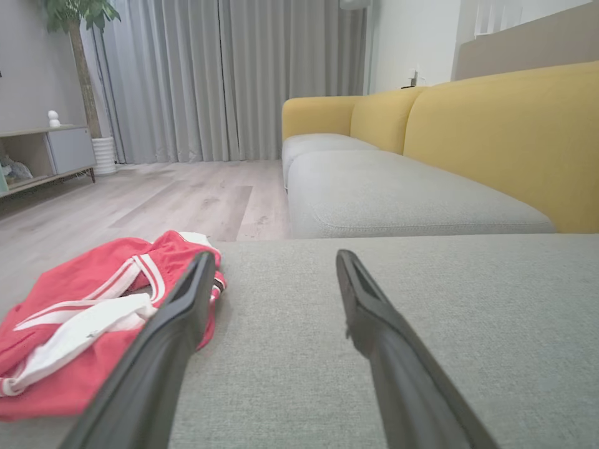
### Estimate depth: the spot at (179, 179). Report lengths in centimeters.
It's about 275.5 centimeters away.

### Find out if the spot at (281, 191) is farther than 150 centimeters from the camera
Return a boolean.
true

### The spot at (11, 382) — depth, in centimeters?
It's roughly 17.4 centimeters from the lens.

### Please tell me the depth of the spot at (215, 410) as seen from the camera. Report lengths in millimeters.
The spot at (215, 410) sits about 203 millimeters away.

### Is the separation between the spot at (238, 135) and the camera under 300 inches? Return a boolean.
true

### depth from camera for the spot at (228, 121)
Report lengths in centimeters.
Somewhere near 359.1 centimeters.

